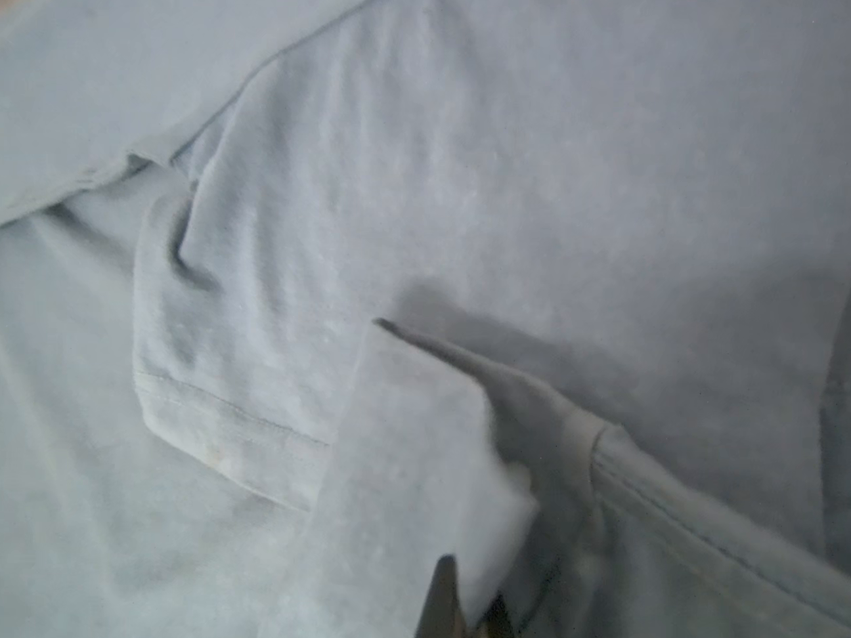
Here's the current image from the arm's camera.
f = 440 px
From the current fingertip position, the blue-grey cloth at pixel [729, 385] is reached by moving 2.3 inches right, 1.3 inches up and 1.0 inches forward.
